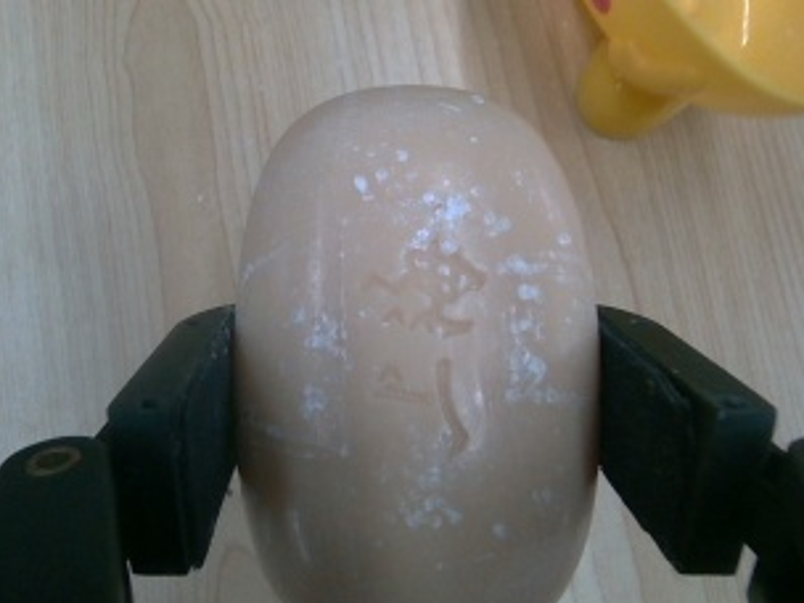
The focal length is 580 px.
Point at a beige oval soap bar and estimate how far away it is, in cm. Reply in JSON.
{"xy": [416, 323], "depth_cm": 7.6}
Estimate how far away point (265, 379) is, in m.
0.081
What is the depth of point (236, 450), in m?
0.088
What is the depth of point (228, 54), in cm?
17.4
